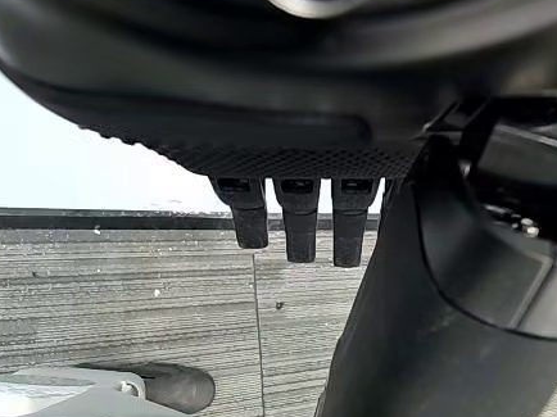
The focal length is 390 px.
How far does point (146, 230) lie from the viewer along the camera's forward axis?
1.820 ft

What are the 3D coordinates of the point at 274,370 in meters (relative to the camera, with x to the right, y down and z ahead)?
(-0.007, 0.237, 0.558)

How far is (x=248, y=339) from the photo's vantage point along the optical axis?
1.808 ft

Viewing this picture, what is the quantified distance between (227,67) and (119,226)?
524mm

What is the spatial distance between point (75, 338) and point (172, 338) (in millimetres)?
114

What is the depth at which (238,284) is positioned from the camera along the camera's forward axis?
0.560 meters

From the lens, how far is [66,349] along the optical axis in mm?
515

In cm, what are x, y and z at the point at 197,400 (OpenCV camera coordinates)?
(-10.5, 25.0, 50.5)

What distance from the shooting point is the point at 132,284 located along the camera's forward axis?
54.0cm

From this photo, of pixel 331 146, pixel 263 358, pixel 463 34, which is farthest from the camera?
pixel 263 358

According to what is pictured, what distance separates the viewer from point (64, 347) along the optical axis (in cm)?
51.6

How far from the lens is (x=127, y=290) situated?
0.537 metres

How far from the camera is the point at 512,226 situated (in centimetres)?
5.9

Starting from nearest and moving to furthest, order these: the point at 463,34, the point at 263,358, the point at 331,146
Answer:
the point at 463,34 → the point at 331,146 → the point at 263,358

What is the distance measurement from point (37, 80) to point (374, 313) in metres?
0.062

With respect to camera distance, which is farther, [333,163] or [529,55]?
[333,163]

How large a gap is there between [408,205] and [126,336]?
1.775 feet

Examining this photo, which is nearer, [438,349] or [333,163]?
[438,349]

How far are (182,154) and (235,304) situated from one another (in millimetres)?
496

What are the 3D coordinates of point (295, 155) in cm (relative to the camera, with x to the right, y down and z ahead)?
(0.4, -1.1, 8.0)

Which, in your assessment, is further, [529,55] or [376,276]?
[376,276]

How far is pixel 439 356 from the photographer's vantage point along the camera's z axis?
5.6 centimetres

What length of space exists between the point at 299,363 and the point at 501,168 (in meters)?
0.561
